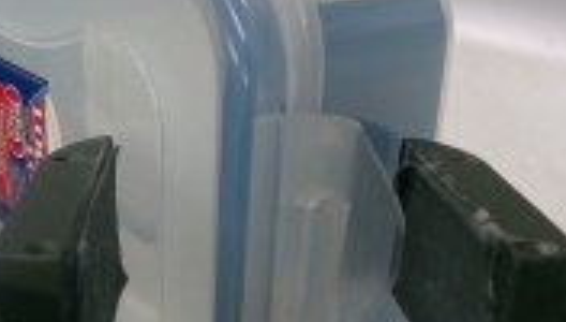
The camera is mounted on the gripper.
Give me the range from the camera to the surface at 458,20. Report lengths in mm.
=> 211 millimetres
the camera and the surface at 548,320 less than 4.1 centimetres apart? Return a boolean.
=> false
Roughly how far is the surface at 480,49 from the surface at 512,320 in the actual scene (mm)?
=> 138 millimetres
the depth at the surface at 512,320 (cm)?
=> 7.5 centimetres
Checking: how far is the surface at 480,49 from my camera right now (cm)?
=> 20.1 centimetres
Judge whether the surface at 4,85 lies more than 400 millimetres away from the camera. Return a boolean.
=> false
